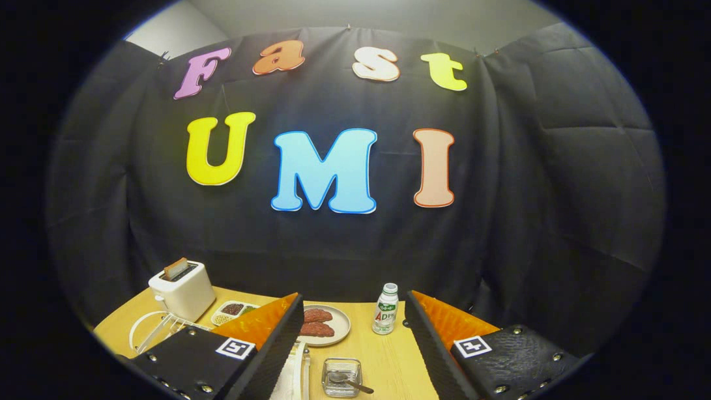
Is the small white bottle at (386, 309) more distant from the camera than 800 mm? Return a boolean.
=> False
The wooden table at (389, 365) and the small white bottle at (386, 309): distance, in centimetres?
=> 17.6 cm.
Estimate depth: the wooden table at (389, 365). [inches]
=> 13.5 in.
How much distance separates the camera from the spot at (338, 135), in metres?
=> 0.676 m.
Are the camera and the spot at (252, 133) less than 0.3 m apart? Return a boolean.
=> False
